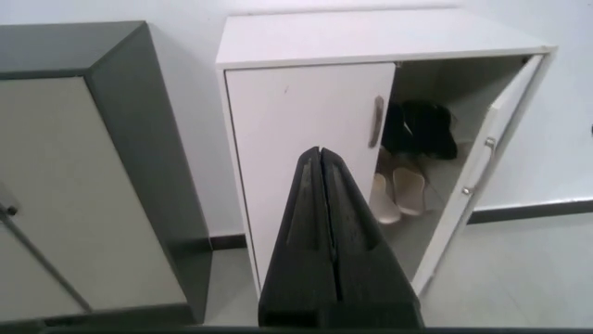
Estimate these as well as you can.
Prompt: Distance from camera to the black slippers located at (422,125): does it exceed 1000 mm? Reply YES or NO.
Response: NO.

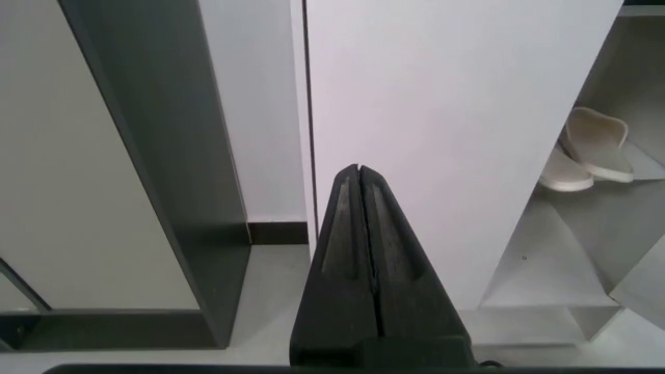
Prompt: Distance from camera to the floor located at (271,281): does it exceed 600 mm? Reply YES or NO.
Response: YES.

